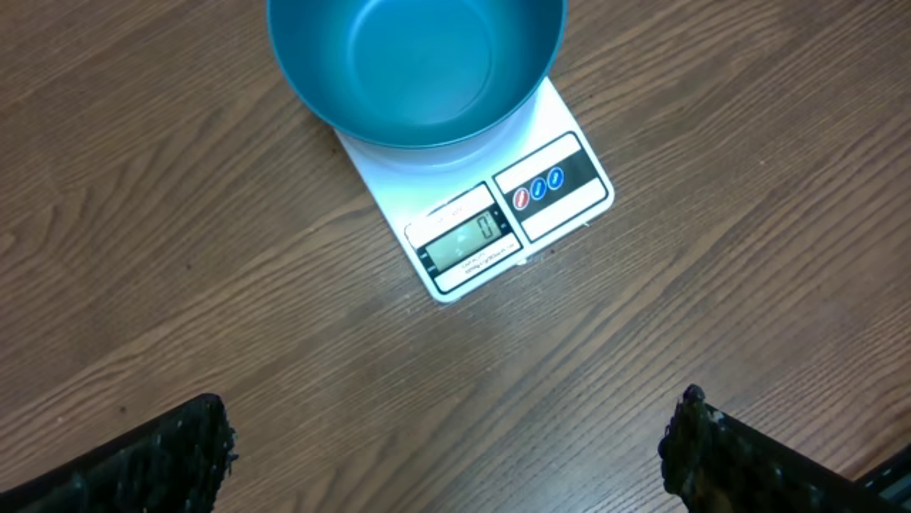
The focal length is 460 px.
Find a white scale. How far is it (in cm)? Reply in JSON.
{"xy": [481, 198], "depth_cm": 32.9}
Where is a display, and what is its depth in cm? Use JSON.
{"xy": [478, 232], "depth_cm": 33.0}
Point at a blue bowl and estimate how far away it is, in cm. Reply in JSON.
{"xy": [413, 70], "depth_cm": 32.1}
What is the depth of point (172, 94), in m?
0.359
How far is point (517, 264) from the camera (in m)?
0.345
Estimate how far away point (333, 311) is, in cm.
34.4
